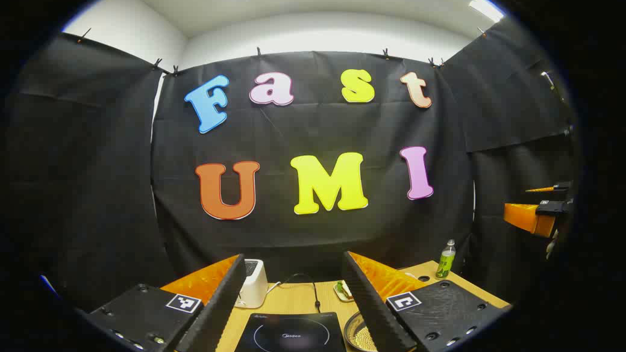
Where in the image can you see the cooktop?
(291,345)

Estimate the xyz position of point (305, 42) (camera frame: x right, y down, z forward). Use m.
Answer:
(-0.029, -0.997, 0.976)

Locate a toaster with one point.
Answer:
(252, 283)

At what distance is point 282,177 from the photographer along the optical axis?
0.827 meters

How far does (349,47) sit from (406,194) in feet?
3.548

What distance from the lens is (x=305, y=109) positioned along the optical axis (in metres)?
0.860

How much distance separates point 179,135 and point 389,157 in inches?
41.39

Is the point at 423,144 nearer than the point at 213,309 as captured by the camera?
No

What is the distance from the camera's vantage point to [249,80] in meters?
0.843

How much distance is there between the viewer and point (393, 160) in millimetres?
880

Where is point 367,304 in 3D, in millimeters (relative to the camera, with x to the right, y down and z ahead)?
(33, 85, 85)

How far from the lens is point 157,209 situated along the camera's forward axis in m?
0.723

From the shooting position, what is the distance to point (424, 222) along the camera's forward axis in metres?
0.813

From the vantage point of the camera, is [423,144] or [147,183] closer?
[147,183]

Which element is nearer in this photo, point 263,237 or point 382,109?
point 263,237

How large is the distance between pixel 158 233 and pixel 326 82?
122.1 centimetres

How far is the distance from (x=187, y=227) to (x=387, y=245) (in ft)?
3.197

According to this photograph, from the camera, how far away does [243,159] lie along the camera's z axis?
2.674 ft

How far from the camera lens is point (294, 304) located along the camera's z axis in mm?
553
